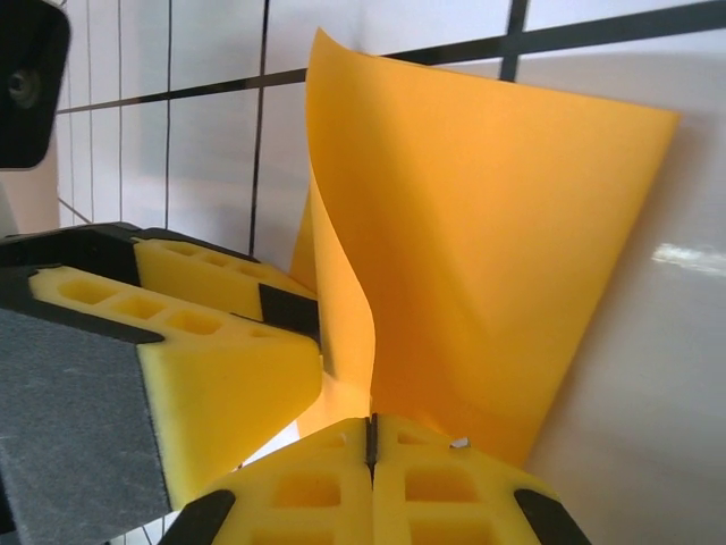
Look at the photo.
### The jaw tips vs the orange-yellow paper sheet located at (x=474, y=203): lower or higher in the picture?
lower

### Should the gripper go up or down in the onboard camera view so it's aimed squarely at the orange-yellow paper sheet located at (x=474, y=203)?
up

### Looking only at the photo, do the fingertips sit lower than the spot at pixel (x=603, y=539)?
no

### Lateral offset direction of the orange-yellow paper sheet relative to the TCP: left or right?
right

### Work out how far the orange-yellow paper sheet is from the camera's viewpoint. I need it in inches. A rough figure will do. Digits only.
4

